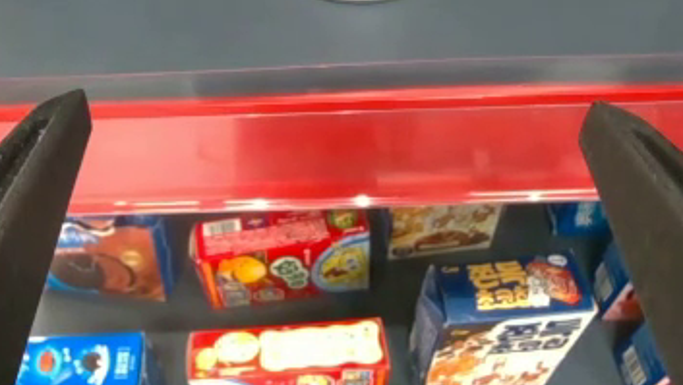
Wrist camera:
<question>In three-dimensional space, how far apart are point (53, 349) and point (490, 124) in centimeters?</question>
<answer>38.3 cm.</answer>
<question>Which one is closer up, point (76, 72) or point (53, 349)?</question>
<answer>Point (76, 72).</answer>
<question>How far away does point (490, 124) sit from the point where this was shot in centimeters?</question>
<answer>20.6 cm.</answer>
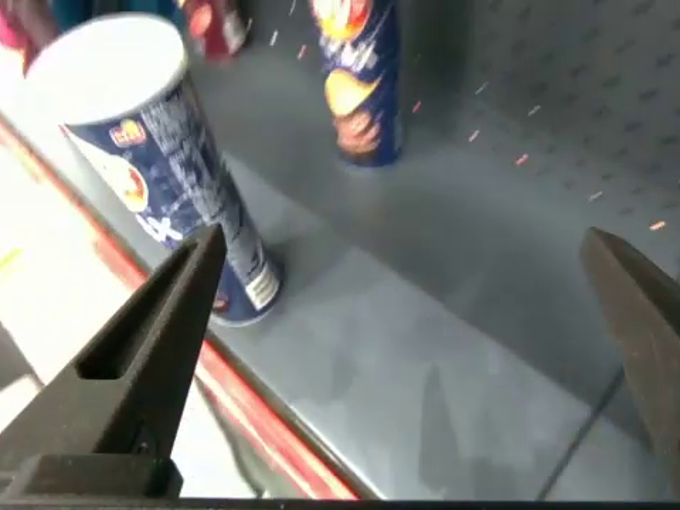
<question>In three-dimensional space, how far apart are point (395, 458) and point (451, 244) in centimeters?</question>
<answer>17.1 cm.</answer>
<question>Which one is closer up, point (554, 452) or point (451, 244)?</question>
<answer>Point (554, 452).</answer>
<question>How far away does point (350, 323) sit from the point where this was shot in centimeters?</question>
<answer>35.0 cm.</answer>
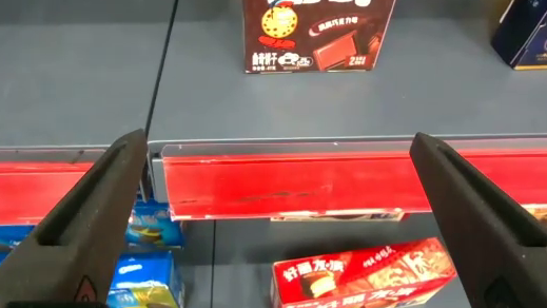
<question>In three-dimensional space, how far apart are point (247, 36) and point (207, 137) in centimeters?</question>
<answer>6.9 cm.</answer>
<question>Which one is closer up, point (383, 233) or point (306, 300)?</question>
<answer>Point (306, 300).</answer>
<question>How far away does point (247, 36) sit from the point where this was shot in centimeters?</question>
<answer>21.2 cm.</answer>
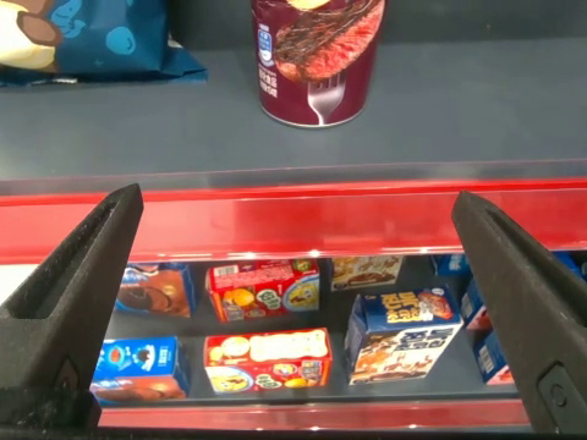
<question>In three-dimensional space, how far apart are point (500, 21) and point (437, 379) in centimeters?</question>
<answer>39.7 cm.</answer>
<question>Which one is closer up, point (213, 20) or point (510, 237)?</question>
<answer>Point (510, 237).</answer>
<question>How far away does point (586, 102) sit from the point where this was shot in centimeters?</question>
<answer>24.8 cm.</answer>
